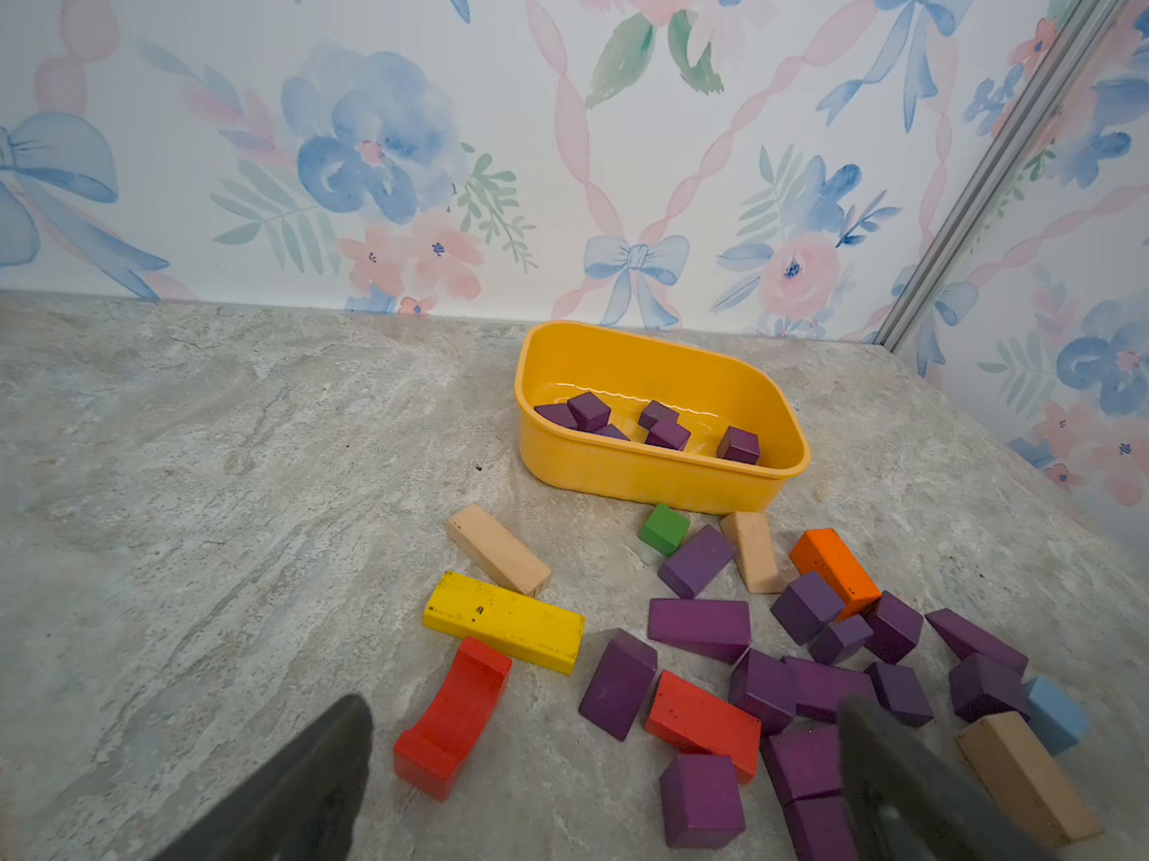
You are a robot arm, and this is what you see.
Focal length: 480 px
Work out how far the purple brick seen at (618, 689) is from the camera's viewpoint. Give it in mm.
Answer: The purple brick seen at (618, 689) is at a depth of 264 mm.
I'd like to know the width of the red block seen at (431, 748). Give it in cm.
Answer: Edge to edge, the red block seen at (431, 748) spans 2.8 cm.
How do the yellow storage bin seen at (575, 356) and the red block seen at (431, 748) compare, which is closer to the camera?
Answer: Comparing how far the yellow storage bin seen at (575, 356) and the red block seen at (431, 748) are from the camera, the nearer is the red block.
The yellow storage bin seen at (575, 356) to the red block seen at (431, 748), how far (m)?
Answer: The red block seen at (431, 748) lies at a distance from the yellow storage bin seen at (575, 356) of about 0.328 m.
